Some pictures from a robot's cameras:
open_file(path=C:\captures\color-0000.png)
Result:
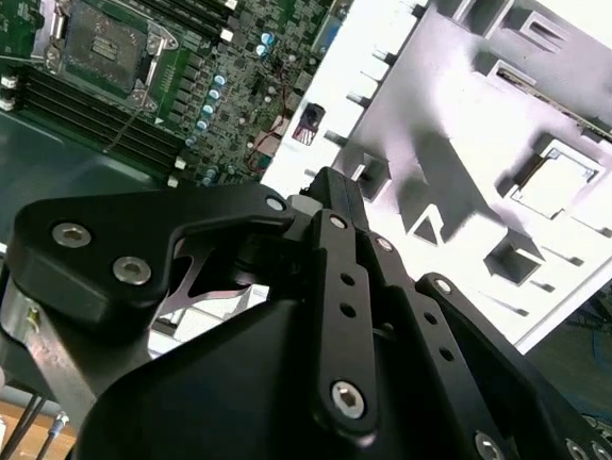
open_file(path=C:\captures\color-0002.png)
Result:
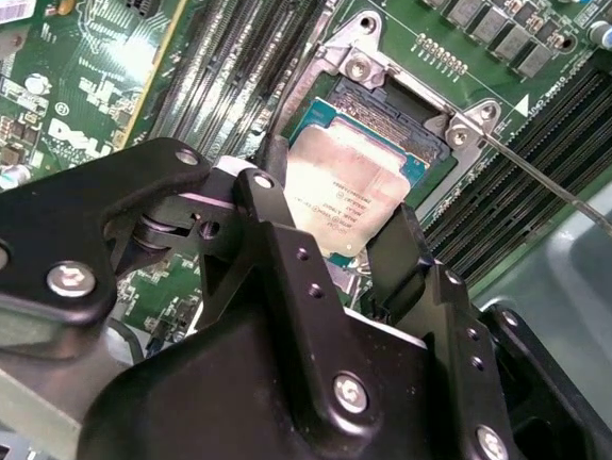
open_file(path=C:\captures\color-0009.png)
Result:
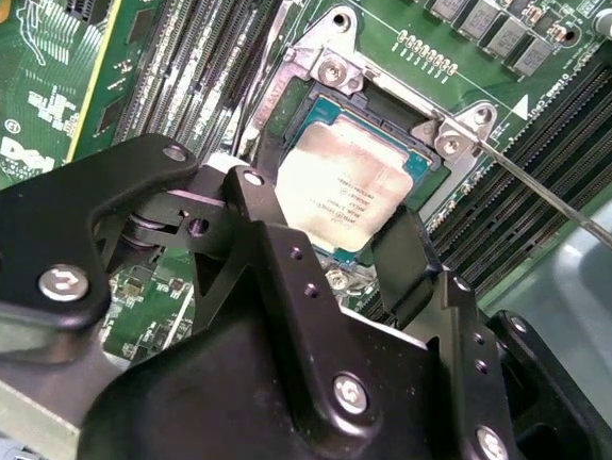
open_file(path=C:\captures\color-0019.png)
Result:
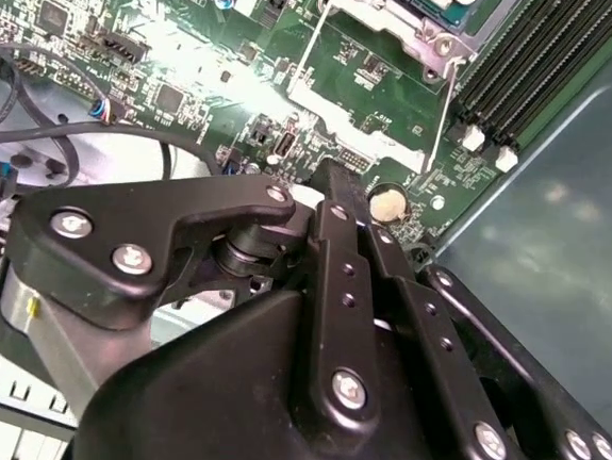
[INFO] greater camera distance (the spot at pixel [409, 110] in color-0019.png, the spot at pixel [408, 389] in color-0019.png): the spot at pixel [409, 110] in color-0019.png
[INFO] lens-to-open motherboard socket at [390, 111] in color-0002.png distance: 0.156 m
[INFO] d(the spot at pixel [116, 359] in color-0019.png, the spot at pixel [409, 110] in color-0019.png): 0.175 m
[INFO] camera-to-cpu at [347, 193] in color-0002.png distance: 0.150 m
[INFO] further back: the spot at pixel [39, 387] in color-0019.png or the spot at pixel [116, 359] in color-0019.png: the spot at pixel [39, 387] in color-0019.png
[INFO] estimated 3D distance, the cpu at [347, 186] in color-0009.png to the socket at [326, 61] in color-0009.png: 0.043 m
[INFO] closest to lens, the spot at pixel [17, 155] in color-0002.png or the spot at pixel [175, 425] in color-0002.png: the spot at pixel [175, 425] in color-0002.png
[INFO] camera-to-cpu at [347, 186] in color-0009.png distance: 0.148 m
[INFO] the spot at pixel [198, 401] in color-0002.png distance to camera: 0.059 m
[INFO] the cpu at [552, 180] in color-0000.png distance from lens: 0.360 m
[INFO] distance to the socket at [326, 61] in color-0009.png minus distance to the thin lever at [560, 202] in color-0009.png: -0.023 m
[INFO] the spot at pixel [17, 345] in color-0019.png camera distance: 0.080 m
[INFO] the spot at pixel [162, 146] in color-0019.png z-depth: 0.218 m
